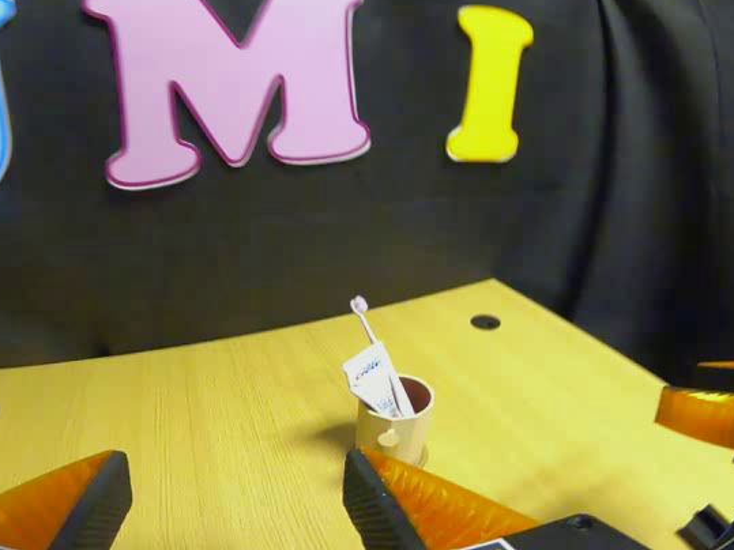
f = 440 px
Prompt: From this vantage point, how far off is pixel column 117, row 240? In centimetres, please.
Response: Roughly 49.2 cm

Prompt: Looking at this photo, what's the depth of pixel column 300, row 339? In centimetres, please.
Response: Roughly 68.8 cm

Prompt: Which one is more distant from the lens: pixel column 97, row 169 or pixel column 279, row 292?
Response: Pixel column 279, row 292

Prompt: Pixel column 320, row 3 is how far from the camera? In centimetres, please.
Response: Roughly 45.7 cm

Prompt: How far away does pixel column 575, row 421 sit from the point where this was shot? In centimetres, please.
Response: Roughly 50.7 cm

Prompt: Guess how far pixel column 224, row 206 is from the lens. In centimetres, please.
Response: Roughly 53.6 cm

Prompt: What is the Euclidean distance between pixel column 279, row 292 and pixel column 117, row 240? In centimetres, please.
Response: Roughly 25.5 cm

